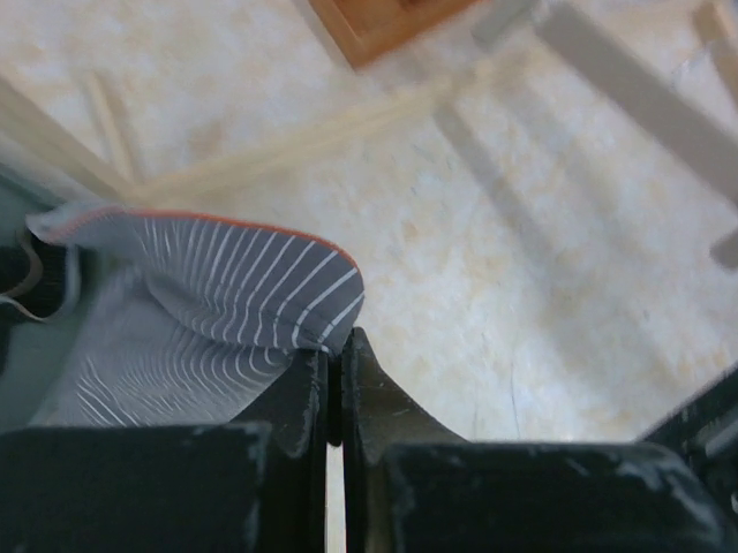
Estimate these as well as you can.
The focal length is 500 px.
closer to camera (point (443, 255) vs point (458, 515)) = point (458, 515)
true distance point (677, 54) to point (506, 470) = 628 millimetres
distant one of point (454, 68), point (506, 470) = point (454, 68)
point (714, 33) depth from viewpoint = 520 millimetres
point (677, 54) distance to camera = 525 millimetres
